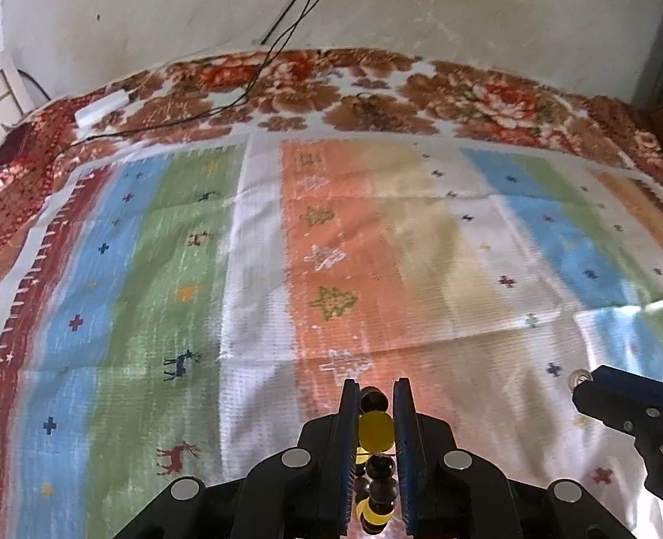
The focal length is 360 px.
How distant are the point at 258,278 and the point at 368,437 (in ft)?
0.872

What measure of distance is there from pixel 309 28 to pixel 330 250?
0.707 meters

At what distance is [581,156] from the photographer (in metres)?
0.693

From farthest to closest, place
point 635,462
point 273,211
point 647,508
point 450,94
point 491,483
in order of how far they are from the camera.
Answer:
point 450,94 → point 273,211 → point 635,462 → point 647,508 → point 491,483

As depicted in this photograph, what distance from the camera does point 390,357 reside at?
0.293 m

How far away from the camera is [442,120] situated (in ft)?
2.272

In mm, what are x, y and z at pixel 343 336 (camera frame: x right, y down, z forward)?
(10, 58, 309)

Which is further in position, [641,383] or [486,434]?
[486,434]

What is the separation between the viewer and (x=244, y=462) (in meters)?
0.222

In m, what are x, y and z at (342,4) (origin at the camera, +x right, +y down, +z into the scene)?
(0.003, -0.668, 0.721)

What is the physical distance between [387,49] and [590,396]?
930 mm

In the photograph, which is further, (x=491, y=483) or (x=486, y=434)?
(x=486, y=434)

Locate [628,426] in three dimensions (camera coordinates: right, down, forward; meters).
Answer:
(0.128, 0.066, 0.105)

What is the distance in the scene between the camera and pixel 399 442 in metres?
0.084

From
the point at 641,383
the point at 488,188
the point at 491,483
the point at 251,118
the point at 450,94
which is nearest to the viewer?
the point at 491,483

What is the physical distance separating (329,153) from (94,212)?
14.51 inches

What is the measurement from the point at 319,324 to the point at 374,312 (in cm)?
5.3

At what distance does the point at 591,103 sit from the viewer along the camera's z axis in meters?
0.813

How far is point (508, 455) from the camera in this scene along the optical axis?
0.740 ft

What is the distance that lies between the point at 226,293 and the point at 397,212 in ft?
0.758

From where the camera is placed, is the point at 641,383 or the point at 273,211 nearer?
the point at 641,383

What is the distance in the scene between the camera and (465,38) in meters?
0.791

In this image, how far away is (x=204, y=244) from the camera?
1.265ft
